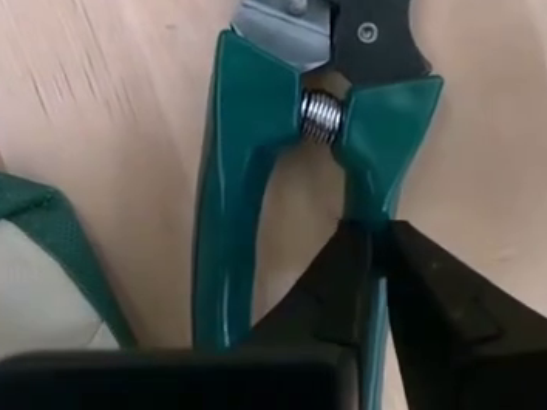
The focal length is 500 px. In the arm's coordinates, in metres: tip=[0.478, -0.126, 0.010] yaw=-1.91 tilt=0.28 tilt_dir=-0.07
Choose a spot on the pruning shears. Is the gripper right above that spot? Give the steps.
Pruning shears: pixel (294, 105)
Where the gripper would land: (381, 222)
Error right in the picture ≈ -0.019 m
Error up in the picture ≈ 0.028 m
Picture right, in the arm's axes = (cos(yaw), sin(yaw)) = (cos(-1.91), sin(-1.91)) = (-0.333, -0.943)
Picture up, in the arm's axes = (-sin(yaw), cos(yaw)) = (0.943, -0.333)
Move = error right * picture right + error up * picture up = -0.019 * (-0.333, -0.943) + 0.028 * (0.943, -0.333) = (0.033, 0.009) m
Goal = tip + move = (0.478, -0.126) + (0.033, 0.009) = (0.511, -0.117) m
Distance to move = sqrt(0.033^2 + 0.009^2) = 0.034 m
Lined up (within 0.02 m)? 0.034 >= 0.02, so no
